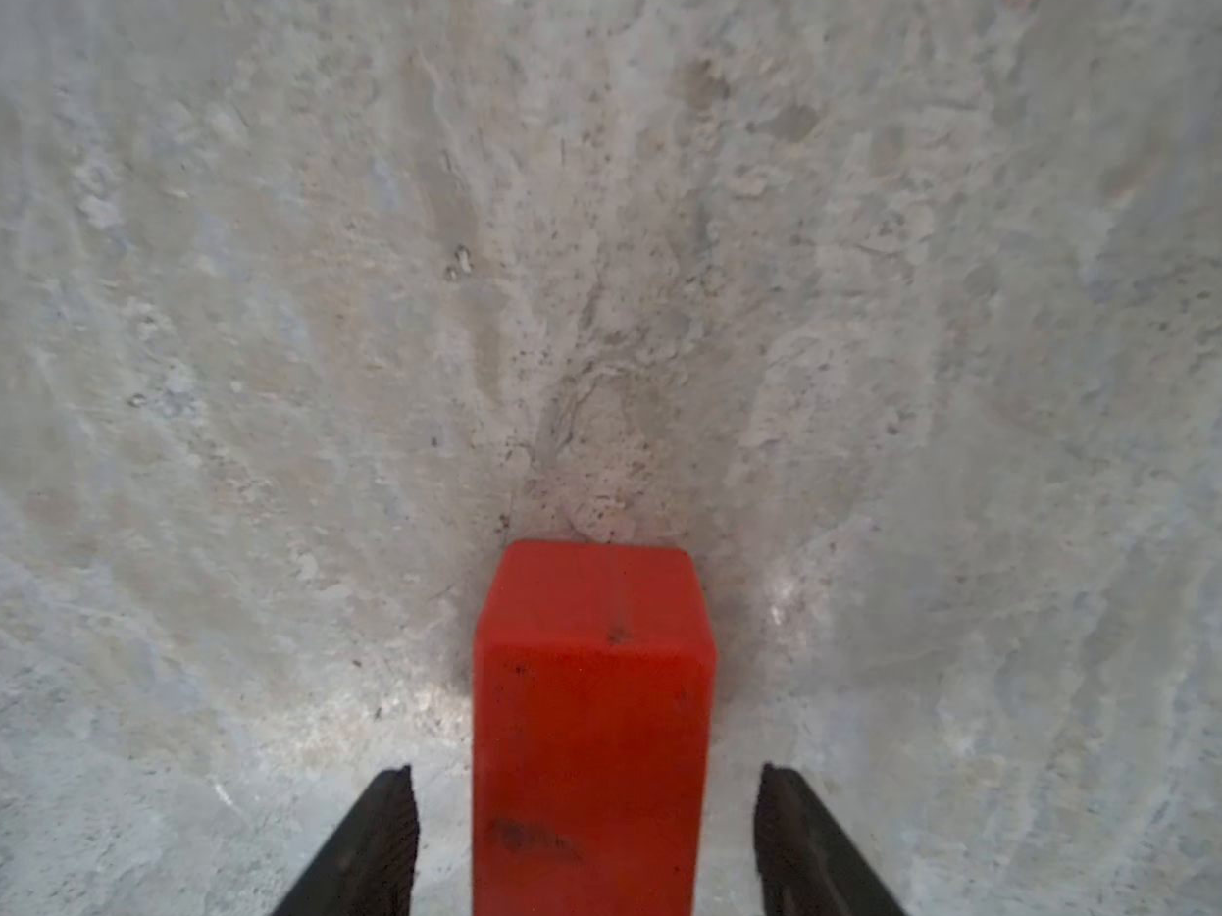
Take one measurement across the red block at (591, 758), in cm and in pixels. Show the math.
Physical span ≈ 2.8 cm
Edge pixels: (474, 757), (706, 759)
Span in the image = sqrt((706 - 474)^2 + (759 - 757)^2) = 232 px
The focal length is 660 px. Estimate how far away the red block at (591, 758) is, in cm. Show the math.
Distance = focal length * physical span / span in the image = 660 * 2.8 / 232 = 8.0 cm
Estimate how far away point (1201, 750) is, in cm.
11.1
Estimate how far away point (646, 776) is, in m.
0.082
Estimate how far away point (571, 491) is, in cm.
10.6
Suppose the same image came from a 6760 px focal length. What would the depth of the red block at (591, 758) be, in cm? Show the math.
Distance = focal length * physical span / span in the image = 6760 * 2.8 / 232 = 81.6 cm
